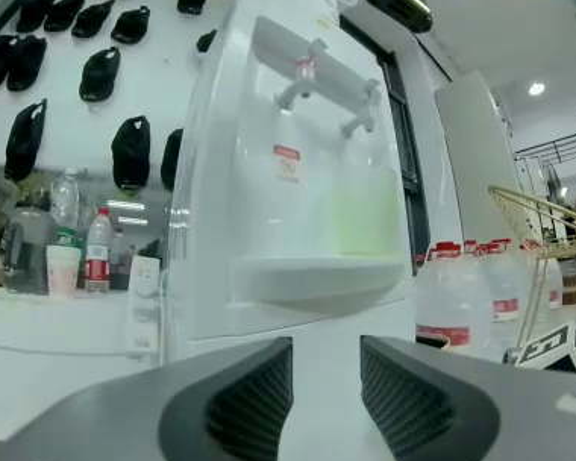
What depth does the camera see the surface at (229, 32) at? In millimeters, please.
I'd say 200 mm.
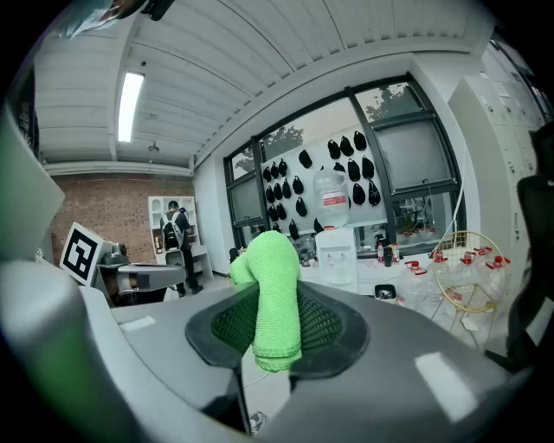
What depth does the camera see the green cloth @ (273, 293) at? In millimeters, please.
I'd say 87 mm.
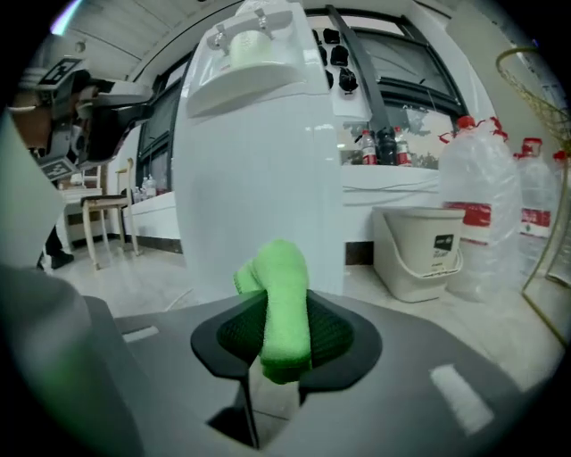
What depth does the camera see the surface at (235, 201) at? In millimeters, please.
I'd say 187 mm.
